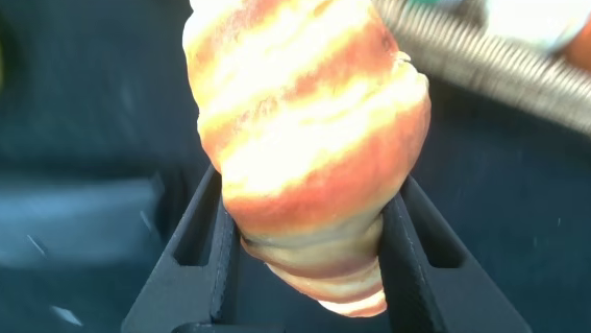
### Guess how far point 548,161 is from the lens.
about 24.3 centimeters

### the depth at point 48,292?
about 25.1 centimeters

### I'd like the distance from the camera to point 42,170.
about 23.3 centimeters

